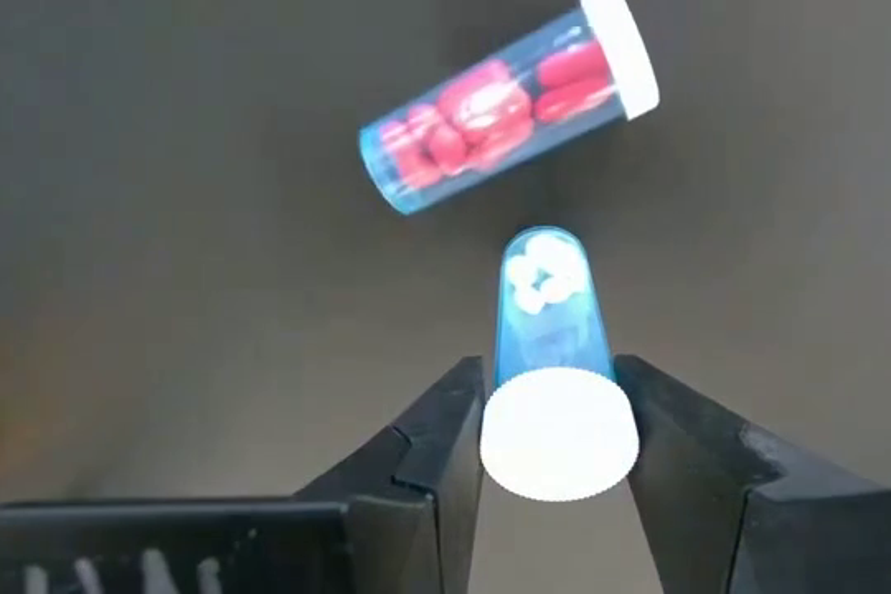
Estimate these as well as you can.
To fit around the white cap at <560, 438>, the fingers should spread 2.5 centimeters.
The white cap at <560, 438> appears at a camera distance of 8.7 centimeters.
